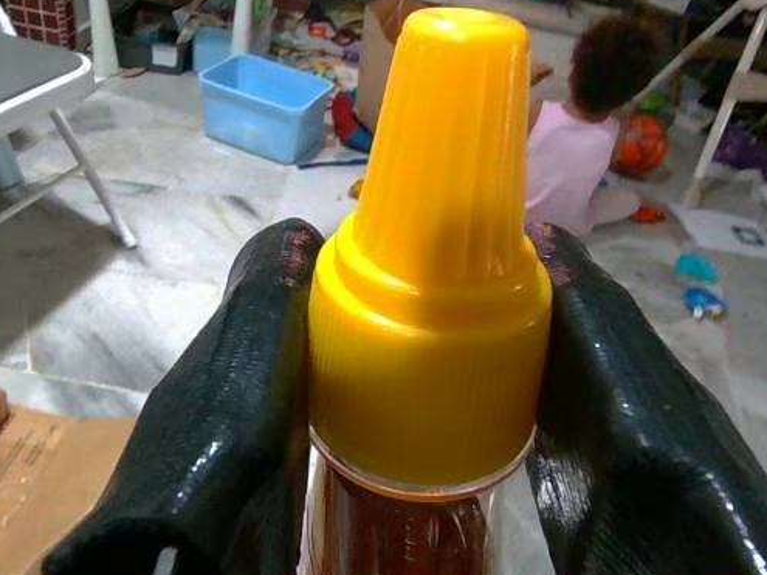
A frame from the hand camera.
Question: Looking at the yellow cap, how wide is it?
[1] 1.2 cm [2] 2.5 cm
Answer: [2]

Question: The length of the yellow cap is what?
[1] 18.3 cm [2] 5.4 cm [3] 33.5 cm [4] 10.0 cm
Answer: [2]

